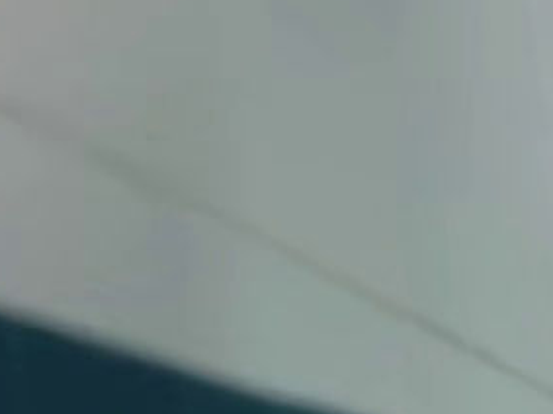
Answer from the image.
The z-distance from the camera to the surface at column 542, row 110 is 0.604m.
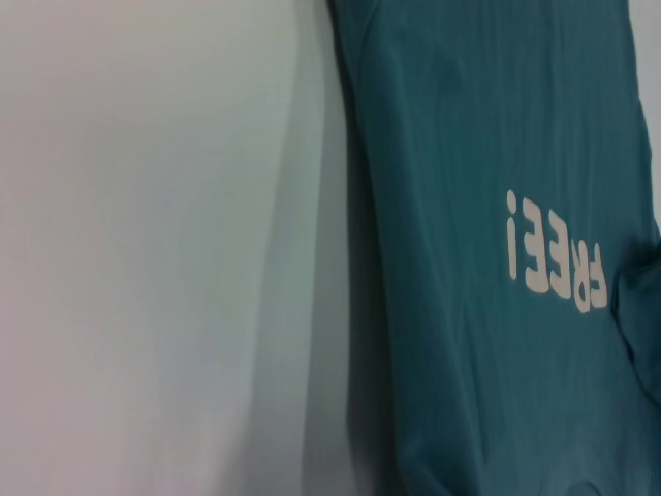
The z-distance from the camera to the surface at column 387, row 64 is 0.256m.
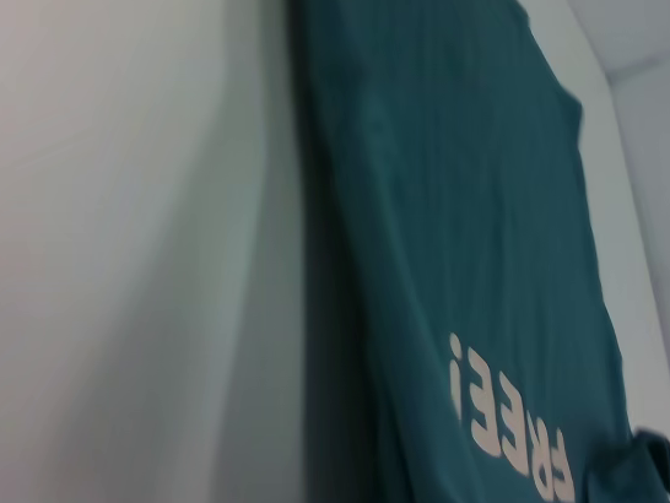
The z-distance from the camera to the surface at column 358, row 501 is 0.272m.
